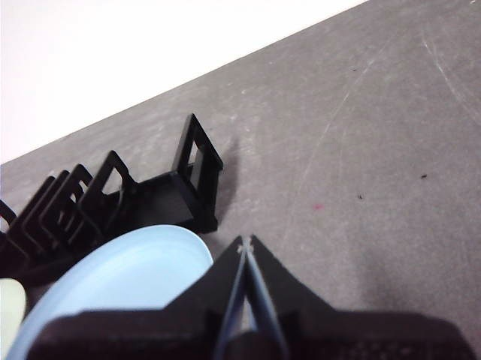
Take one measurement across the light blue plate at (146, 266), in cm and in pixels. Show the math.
Actual span ≈ 17.4 cm
Edges: (30, 312), (206, 247)
Span in pixels = √((206 − 30)² + (312 − 247)²) = 188 px
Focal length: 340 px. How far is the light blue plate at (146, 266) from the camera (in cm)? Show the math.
Distance = focal length × actual span / span in pixels = 340 × 17.4 / 188 = 31.5 cm
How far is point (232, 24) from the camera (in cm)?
70.5
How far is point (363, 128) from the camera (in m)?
0.363
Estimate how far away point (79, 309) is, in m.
0.313
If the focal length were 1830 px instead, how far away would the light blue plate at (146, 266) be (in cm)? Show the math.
Distance = focal length × actual span / span in pixels = 1830 × 17.4 / 188 = 169.4 cm
